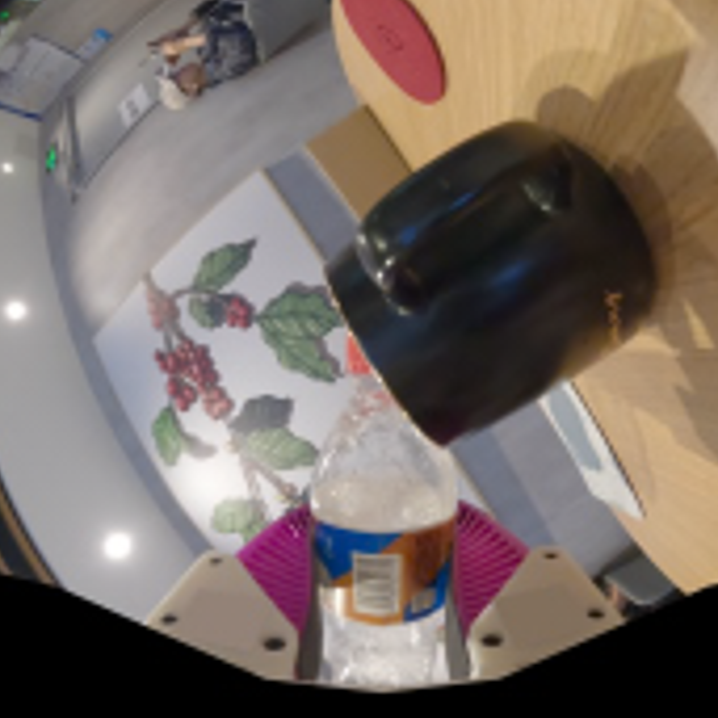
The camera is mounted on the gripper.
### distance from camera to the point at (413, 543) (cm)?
11

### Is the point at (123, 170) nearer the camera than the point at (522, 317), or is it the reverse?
point at (522, 317)

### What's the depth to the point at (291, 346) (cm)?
134

